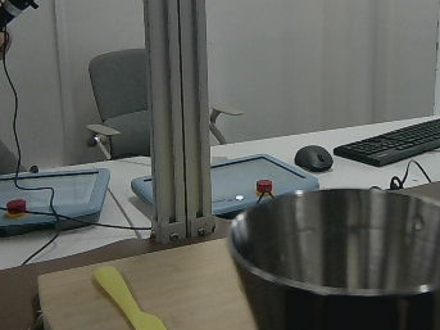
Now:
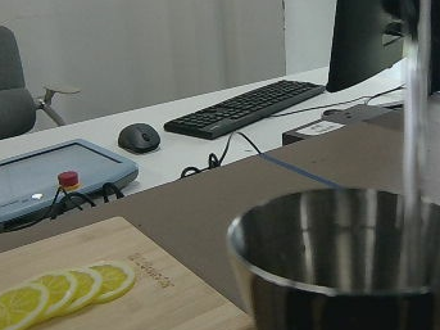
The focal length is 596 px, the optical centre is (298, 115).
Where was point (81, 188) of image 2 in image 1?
[275, 195]
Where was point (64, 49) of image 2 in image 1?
[229, 75]
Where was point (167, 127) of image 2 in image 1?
[336, 152]
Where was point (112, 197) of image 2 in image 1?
hidden
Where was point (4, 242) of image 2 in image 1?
hidden
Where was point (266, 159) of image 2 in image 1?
out of view
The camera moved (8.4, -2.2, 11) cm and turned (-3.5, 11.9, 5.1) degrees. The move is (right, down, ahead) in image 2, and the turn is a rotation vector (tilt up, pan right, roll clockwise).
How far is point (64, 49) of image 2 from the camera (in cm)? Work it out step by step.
Same point in image 1: (229, 75)
Lens distortion: small
Corrected for the turn = (229, 75) rotated by (3.5, -11.9, -5.1) degrees = (93, 48)
Shift in x = 93 − 64 = 29 px
Pixels from centre = 93 − 298 = -205 px
Depth = (focal length × move right − pixels from centre × move ahead) / shift = (596 × 8.4 − (-205) × 11) / 29 = (5006.4 − (-2255)) / 29 = 7261.4 / 29 = 250.4 cm
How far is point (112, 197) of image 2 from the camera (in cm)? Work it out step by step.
Same point in image 1: hidden, so can't triangulate
Depth ≈ 95.8 cm
